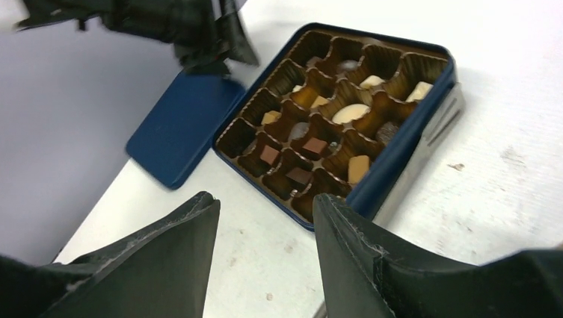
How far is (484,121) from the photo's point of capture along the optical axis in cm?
27.6

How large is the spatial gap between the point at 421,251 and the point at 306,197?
19.6 centimetres

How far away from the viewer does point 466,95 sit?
294mm

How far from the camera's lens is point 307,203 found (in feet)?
0.91

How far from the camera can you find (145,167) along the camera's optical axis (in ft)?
1.60

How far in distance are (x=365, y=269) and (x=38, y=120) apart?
566 mm

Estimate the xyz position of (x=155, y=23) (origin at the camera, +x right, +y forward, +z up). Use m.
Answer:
(-0.132, 0.335, 0.143)

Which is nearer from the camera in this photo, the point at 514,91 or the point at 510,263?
the point at 510,263

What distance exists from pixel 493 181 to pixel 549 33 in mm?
148

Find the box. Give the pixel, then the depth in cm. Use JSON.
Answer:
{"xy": [398, 155], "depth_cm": 25.2}

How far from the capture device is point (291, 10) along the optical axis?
50.2 centimetres

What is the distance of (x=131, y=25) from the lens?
1.046 feet

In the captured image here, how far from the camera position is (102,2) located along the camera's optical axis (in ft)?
0.92

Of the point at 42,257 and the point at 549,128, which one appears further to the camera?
the point at 42,257

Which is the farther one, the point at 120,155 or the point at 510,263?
the point at 120,155

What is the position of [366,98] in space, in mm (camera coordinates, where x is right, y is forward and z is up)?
(81, 311, 58)

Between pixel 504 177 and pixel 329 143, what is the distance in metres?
0.14

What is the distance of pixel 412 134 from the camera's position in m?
0.25
